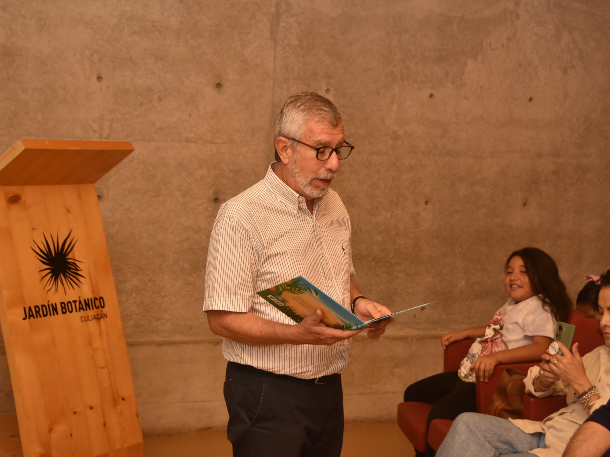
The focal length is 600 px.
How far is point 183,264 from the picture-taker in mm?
3762

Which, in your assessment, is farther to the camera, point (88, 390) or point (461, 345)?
point (461, 345)

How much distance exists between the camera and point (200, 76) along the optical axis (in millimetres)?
3639

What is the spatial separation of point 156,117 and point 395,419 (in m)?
2.57

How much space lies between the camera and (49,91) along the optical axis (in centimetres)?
346

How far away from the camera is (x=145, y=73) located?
3571 millimetres

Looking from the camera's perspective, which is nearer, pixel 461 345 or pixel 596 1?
pixel 461 345

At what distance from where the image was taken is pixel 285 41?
12.2ft

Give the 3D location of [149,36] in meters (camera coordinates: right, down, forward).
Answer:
(-0.92, -1.13, 3.55)

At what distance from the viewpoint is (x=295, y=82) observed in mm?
3751

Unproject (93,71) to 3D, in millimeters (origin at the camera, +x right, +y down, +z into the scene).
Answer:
(-1229, -912, 3504)

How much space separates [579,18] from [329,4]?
175cm

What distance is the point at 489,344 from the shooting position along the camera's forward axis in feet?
10.5

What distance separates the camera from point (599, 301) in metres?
2.39

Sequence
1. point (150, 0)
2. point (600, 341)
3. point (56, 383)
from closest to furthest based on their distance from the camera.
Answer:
1. point (56, 383)
2. point (600, 341)
3. point (150, 0)

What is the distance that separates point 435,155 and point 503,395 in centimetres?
179

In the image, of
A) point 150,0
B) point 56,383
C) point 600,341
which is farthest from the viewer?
point 150,0

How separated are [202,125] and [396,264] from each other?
157 centimetres

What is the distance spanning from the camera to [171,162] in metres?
3.66

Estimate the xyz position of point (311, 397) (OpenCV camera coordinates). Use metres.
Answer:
(0.02, 0.53, 1.87)

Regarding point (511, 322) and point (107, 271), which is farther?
point (511, 322)

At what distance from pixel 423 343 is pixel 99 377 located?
7.60 ft

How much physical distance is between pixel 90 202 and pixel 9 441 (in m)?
1.16
